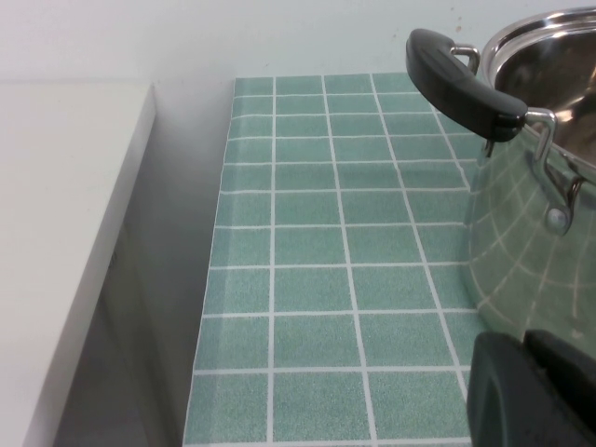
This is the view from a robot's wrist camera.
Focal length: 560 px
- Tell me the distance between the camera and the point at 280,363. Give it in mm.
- 294 mm.
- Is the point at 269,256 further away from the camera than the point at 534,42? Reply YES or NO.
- YES.
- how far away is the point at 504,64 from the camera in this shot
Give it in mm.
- 294 mm.
